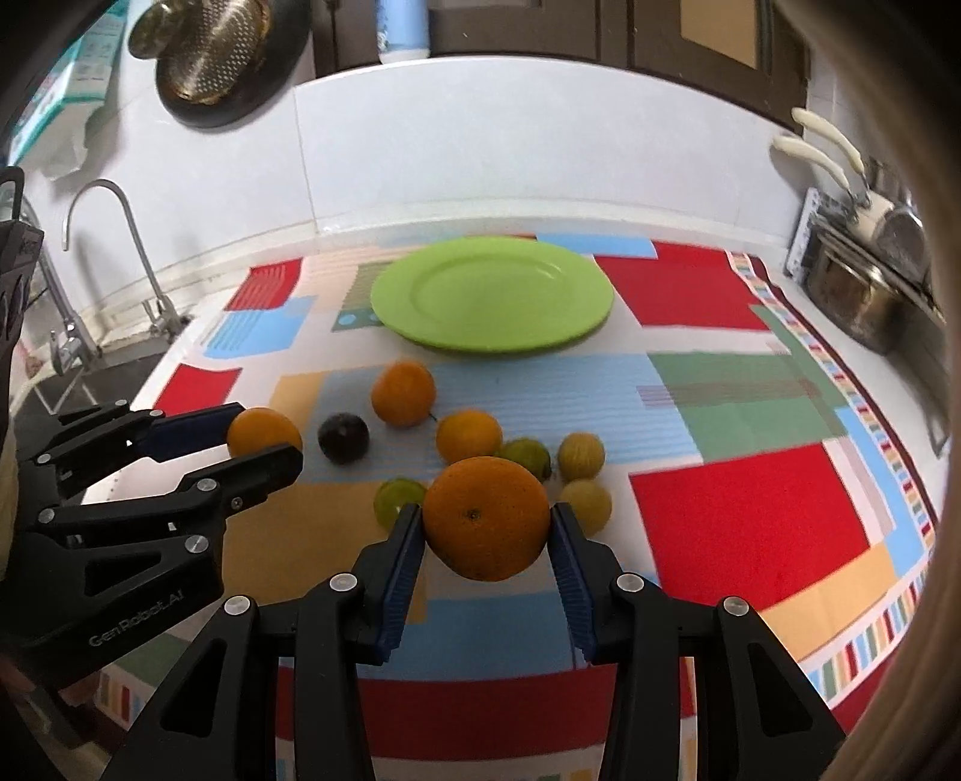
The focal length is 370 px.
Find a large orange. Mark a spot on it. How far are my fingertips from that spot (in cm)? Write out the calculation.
Where the fingertips would meet: pixel (489, 515), depth ≈ 12.9 cm
Large orange: pixel (485, 508), depth ≈ 10.1 cm
Ahead = object depth - fingertip depth = 10.1 - 12.9 = -2.8 cm
Right of the fingertips ≈ -0.1 cm
Down from the fingertips ≈ -1.0 cm
Straight-line distance = √(ahead² + right² + down²) = √((-2.8)² + (-0.1)² + (-1.0)²) = 3.0 cm
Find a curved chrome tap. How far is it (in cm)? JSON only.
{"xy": [175, 329], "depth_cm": 35.6}
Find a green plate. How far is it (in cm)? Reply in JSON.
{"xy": [498, 294], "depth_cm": 33.0}
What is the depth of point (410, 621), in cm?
14.6
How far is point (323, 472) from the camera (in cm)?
20.3
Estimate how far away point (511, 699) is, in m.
0.120
